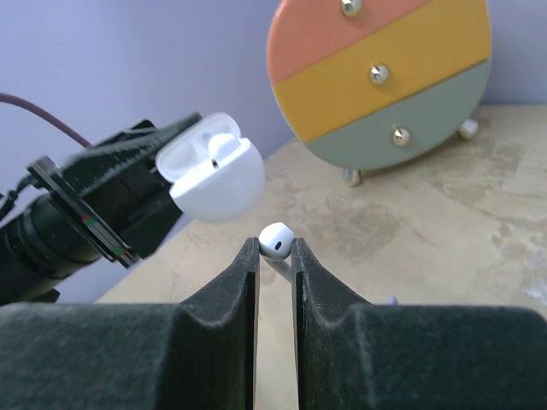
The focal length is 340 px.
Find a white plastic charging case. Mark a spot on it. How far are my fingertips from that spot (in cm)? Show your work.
Where the fingertips would meet: at (276, 245), depth ~ 15.0 cm
White plastic charging case: at (214, 166), depth ~ 16.4 cm
Forward = object depth - fingertip depth = 16.4 - 15.0 = 1.4 cm
Right of the fingertips ~ -3.1 cm
Down from the fingertips ~ -3.7 cm
Total distance = sqrt(forward**2 + right**2 + down**2) = sqrt(1.4**2 + (-3.1)**2 + (-3.7)**2) = 5.0 cm
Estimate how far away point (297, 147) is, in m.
0.668
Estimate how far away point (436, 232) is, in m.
0.336
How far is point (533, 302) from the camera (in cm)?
24.4
